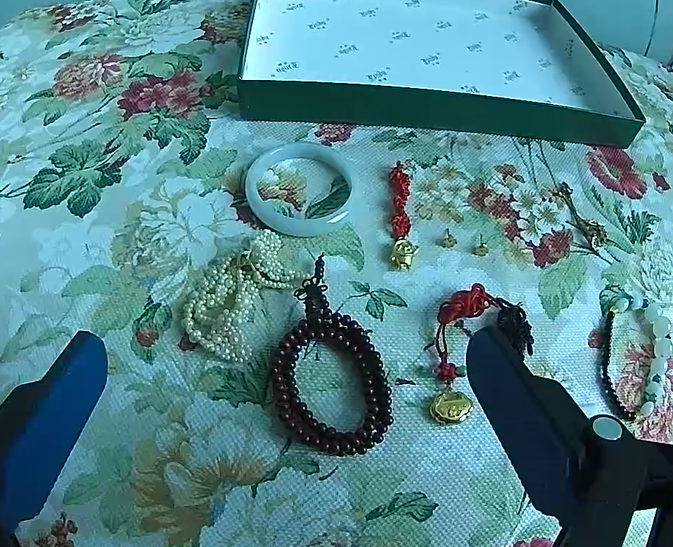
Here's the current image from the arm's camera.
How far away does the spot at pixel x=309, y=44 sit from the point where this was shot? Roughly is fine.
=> The spot at pixel x=309, y=44 sits about 35 cm away.
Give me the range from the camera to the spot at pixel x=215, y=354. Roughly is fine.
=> Looks like 21 cm.
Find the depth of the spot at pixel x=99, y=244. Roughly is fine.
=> Approximately 24 cm.
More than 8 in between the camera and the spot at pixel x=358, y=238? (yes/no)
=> Yes
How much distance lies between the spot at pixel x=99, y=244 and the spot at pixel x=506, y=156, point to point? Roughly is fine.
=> The distance is about 28 cm.
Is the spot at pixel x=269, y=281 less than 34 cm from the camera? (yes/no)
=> Yes
